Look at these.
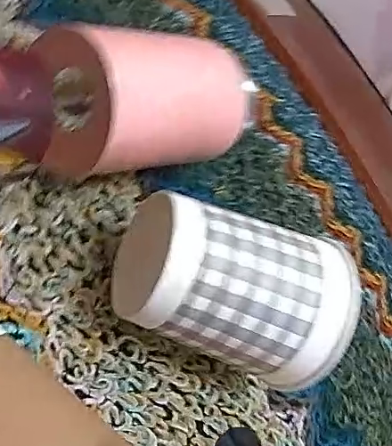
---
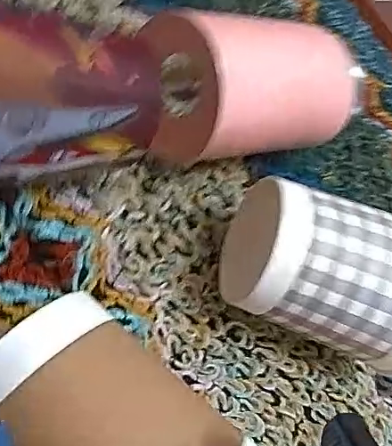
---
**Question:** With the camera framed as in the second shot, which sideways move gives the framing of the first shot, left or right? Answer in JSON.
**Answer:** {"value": "right"}

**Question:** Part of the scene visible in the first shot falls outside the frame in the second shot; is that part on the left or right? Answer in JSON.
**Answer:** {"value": "right"}

